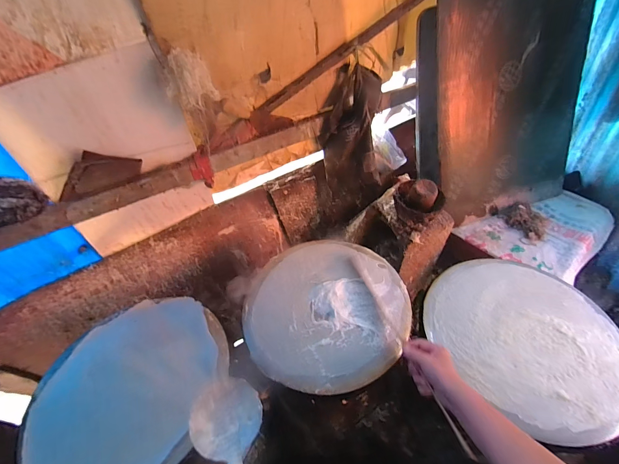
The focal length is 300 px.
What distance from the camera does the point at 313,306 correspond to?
2.245ft

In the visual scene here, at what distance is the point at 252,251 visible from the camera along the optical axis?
1.055 m

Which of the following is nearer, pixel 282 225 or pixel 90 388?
pixel 90 388

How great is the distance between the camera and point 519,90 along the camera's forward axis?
0.853 meters

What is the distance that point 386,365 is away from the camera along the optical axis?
0.607 metres

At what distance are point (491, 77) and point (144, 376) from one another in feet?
3.721

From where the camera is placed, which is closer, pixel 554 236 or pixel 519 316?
pixel 519 316

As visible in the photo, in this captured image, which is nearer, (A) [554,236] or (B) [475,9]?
(B) [475,9]

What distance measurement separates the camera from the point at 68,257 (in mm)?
779

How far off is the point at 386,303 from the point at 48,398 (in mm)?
688

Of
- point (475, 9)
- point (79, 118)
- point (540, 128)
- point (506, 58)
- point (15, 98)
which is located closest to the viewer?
point (15, 98)

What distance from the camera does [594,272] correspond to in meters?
1.137

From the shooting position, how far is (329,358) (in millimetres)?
609

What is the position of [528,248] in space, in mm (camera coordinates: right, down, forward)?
(685, 51, 912)

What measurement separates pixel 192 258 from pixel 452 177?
852mm

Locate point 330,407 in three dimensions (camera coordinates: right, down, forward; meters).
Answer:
(0.060, 0.489, 0.852)

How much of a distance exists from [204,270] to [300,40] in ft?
2.398

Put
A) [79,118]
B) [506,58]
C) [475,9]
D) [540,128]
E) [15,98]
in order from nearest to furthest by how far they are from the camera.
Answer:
[15,98]
[79,118]
[475,9]
[506,58]
[540,128]

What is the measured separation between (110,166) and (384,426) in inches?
41.58

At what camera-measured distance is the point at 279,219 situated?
1014 mm

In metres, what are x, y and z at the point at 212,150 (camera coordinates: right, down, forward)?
(-0.233, -0.199, 0.737)

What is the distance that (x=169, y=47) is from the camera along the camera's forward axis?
1.827ft

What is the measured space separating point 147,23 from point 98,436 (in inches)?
28.78
